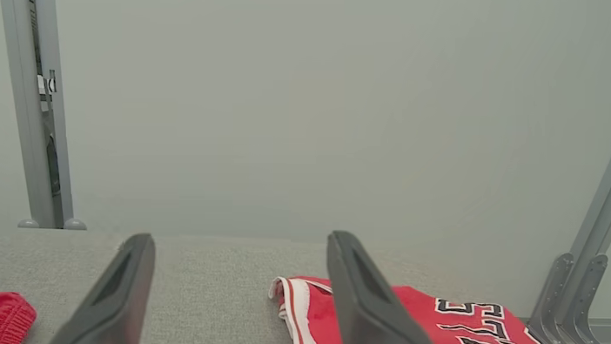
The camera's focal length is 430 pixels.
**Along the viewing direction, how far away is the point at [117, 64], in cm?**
About 63.5 centimeters.

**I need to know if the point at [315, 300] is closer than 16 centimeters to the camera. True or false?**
False.

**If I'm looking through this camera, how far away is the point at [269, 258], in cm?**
That's 43.9 centimeters.

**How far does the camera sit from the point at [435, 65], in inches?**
The point at [435, 65] sits about 28.6 inches away.

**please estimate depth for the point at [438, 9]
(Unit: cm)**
It's about 69.7 centimeters away.

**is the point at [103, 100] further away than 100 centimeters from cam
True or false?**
False.

